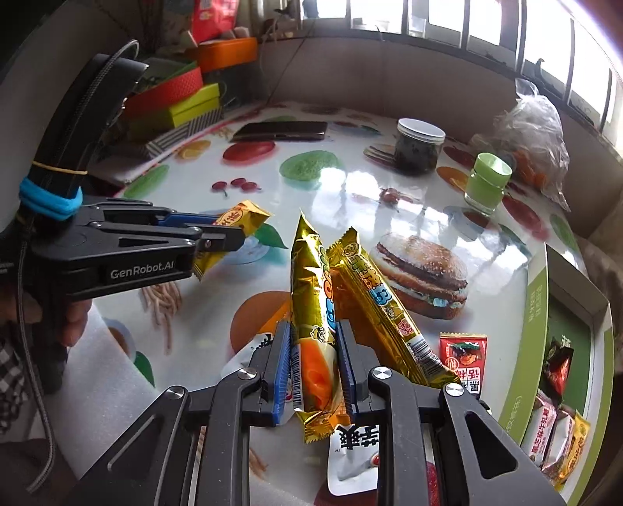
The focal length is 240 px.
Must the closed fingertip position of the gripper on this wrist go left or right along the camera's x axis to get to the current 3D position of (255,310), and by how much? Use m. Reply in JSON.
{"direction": "left", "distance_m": 0.042}

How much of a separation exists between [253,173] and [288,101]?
0.409m

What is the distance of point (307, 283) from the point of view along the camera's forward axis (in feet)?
0.413

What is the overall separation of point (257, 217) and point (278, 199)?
7.7 centimetres

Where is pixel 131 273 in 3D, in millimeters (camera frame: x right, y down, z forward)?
(-74, 3, 78)

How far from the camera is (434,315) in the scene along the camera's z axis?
16.3cm

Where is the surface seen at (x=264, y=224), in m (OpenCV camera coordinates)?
(-0.045, -0.040, 0.228)

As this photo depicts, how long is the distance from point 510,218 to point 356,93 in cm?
45.7

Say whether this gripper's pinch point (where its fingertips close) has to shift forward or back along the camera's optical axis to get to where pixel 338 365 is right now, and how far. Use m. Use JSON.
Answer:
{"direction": "back", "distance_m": 0.028}

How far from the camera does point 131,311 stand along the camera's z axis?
169 millimetres

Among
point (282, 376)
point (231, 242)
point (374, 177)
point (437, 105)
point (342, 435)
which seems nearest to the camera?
point (282, 376)

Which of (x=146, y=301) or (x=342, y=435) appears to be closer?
(x=342, y=435)

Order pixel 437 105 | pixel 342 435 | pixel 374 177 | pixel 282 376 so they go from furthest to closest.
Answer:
pixel 437 105 → pixel 374 177 → pixel 342 435 → pixel 282 376

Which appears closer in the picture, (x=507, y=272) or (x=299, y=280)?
(x=299, y=280)

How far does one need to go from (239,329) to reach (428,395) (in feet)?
0.431

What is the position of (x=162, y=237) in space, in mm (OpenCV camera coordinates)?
(-74, -14, 102)

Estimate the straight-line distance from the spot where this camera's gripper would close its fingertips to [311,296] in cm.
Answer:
2.2

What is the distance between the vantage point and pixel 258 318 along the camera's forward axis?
16.7 centimetres

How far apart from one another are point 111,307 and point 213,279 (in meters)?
0.118

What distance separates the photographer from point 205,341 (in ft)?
0.510

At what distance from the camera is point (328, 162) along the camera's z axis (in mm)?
302

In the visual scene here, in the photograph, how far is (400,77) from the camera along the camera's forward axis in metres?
0.397

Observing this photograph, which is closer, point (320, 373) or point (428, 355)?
point (320, 373)

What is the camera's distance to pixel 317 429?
8.9 cm

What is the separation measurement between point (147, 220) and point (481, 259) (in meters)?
0.296

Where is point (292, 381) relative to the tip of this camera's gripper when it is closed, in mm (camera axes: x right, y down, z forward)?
(-9, 15, -32)

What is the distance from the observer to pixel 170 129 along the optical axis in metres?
0.389
